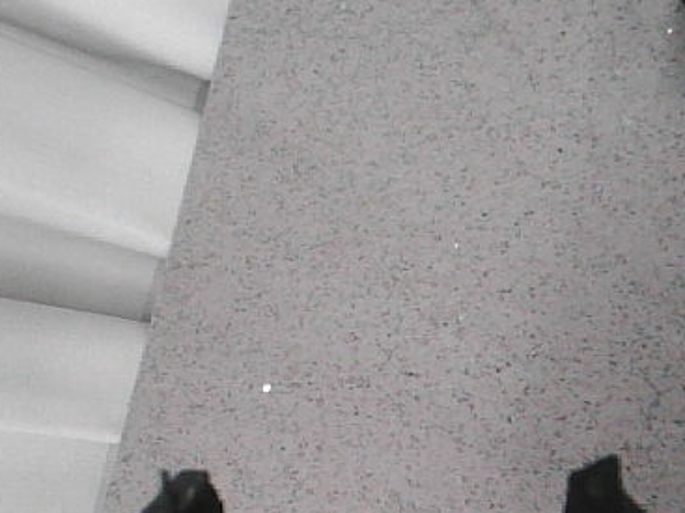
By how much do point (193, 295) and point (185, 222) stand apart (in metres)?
0.047

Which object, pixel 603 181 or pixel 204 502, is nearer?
pixel 204 502

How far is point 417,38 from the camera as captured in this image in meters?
0.484

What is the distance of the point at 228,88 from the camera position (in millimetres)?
558

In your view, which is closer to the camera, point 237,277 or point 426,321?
point 426,321

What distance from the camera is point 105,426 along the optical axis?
52.4 centimetres

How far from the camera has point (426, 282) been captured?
44.1 cm

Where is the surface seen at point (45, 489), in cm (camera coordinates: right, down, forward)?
(-16.2, 12.8, 51.5)

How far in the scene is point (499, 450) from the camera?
0.396 m

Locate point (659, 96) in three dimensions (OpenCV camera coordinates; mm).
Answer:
(138, -70, 395)

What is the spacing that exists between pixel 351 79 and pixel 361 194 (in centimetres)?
6.9

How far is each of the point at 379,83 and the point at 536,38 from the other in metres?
0.090

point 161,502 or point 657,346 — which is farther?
point 657,346

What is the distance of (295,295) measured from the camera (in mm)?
486

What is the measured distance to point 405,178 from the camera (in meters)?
0.465

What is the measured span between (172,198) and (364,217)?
0.138m

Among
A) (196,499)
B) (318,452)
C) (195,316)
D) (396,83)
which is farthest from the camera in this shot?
(195,316)

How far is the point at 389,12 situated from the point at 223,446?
0.249 meters

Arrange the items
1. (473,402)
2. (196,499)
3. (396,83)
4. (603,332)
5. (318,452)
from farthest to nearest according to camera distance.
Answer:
(396,83) > (318,452) > (473,402) > (603,332) > (196,499)

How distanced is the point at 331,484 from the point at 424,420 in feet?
0.193

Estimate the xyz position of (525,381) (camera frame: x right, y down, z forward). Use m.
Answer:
(0.080, 0.055, 0.397)

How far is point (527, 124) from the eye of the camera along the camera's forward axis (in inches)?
16.97

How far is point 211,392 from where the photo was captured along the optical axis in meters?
0.502
